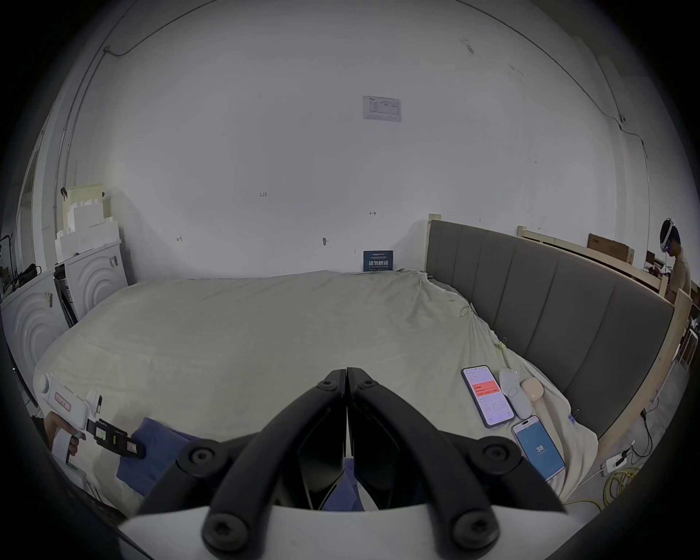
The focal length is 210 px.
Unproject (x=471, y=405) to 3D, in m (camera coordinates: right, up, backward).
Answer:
(0.250, -0.258, -0.328)

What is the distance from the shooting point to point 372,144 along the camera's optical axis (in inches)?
38.56

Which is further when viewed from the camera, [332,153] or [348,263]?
[348,263]

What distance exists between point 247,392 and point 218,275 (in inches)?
40.24

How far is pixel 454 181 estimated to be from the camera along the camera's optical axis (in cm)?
107.3

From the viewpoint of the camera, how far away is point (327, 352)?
515 mm

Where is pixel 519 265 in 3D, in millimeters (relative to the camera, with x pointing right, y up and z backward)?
(466, 42, -447)

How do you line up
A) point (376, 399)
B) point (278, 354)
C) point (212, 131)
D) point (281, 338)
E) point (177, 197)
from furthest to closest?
point (177, 197), point (212, 131), point (281, 338), point (278, 354), point (376, 399)

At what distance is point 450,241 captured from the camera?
84.6 cm

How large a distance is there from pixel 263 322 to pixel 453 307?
0.656 meters

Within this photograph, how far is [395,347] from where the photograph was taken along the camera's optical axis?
20.64 inches

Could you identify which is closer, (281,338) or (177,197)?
(281,338)

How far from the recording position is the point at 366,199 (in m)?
1.086

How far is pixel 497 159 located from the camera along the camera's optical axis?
1021 mm

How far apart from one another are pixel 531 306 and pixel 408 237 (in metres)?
0.852

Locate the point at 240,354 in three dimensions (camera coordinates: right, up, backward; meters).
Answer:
(-0.293, -0.199, -0.482)

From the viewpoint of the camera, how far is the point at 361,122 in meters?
0.929

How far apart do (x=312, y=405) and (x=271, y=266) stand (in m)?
1.188

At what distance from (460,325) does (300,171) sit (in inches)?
41.02

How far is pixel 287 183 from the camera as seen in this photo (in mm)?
1018

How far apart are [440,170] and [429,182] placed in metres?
0.112

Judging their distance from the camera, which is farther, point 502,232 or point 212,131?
point 502,232

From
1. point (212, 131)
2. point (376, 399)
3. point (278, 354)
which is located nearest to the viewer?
point (376, 399)
